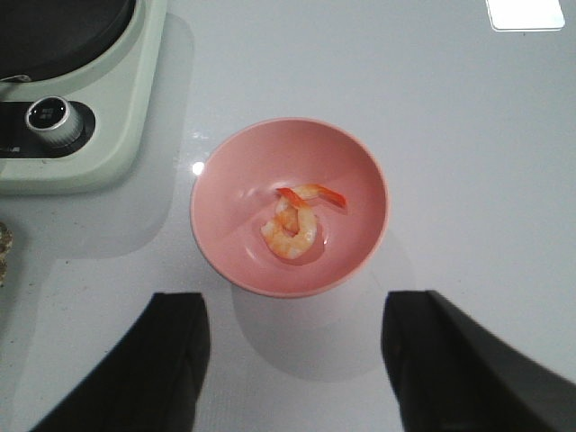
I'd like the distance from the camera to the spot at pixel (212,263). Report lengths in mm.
284

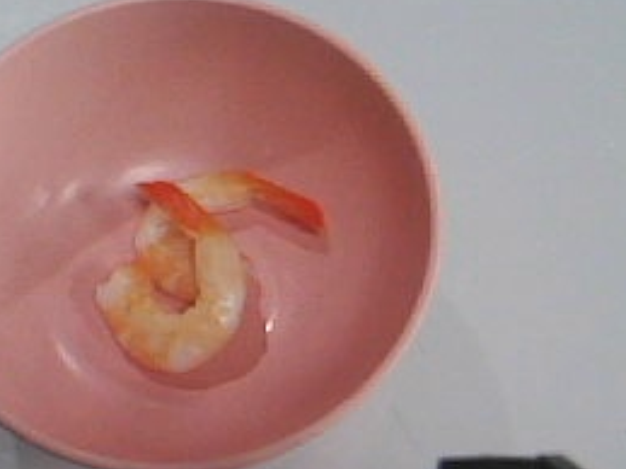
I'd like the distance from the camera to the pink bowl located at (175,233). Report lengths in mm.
339

